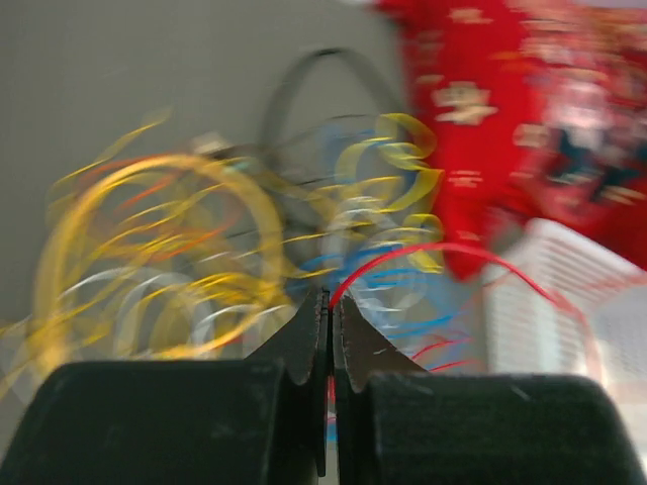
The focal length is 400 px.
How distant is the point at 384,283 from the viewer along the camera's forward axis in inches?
17.61

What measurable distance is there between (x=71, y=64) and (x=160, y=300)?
8.07 inches

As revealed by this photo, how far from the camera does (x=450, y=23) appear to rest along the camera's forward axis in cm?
53.9

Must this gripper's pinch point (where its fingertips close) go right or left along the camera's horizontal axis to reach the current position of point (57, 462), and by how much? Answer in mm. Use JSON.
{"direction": "left", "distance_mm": 22}

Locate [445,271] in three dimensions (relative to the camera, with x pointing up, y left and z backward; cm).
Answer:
(-3.7, -15.2, -51.5)

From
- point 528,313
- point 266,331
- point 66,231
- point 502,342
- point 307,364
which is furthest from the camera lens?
point 502,342

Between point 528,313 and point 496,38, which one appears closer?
point 528,313

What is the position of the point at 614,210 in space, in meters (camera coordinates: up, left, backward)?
(0.054, -0.473, -0.647)

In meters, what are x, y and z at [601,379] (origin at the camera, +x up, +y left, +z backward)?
(-0.221, -0.441, -0.632)

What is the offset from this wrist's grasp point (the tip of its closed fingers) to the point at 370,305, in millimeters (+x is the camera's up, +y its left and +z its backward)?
(-48, -44, -276)

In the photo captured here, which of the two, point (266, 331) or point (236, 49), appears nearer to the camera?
point (266, 331)

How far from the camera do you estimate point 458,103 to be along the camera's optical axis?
1.660 ft

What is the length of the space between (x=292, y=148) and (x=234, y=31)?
0.463 feet

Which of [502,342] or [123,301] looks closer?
[123,301]

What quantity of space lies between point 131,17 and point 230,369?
0.427m

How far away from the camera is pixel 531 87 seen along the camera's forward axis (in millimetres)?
501

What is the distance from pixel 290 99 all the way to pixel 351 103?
0.305 ft

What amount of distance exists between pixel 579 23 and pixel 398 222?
0.426 m

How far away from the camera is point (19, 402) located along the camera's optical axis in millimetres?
242

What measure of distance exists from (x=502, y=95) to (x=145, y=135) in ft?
1.383

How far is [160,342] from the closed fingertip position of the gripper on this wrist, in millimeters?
202

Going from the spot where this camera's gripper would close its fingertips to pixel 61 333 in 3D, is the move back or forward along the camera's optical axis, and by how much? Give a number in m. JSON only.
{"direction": "forward", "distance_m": 0.110}

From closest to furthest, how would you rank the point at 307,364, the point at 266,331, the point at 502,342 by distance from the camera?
the point at 307,364, the point at 266,331, the point at 502,342

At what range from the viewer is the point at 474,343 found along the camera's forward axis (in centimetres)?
51.0

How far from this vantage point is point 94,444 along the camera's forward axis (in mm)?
30

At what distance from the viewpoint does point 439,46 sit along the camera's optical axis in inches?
21.53

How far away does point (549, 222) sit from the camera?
497mm
